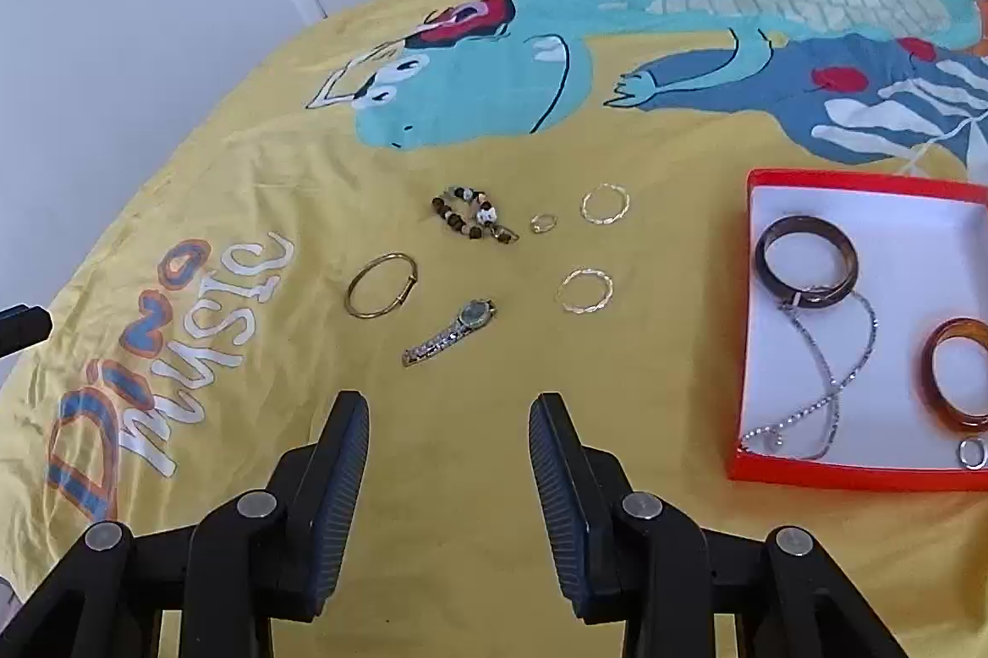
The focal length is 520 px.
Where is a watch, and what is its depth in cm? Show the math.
Position in the image: (476, 312)
Endpoints: (407, 366), (492, 302)
Apparent size = √((492 − 407)² + (366 − 302)²) = 106 px
Actual size ≈ 7.6 cm
Distance from the camera = focal length × actual size / apparent size = 520 × 7.6 / 106 = 37.3 cm
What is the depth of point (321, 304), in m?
0.45
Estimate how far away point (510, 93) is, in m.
0.57
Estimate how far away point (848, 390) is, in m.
0.23
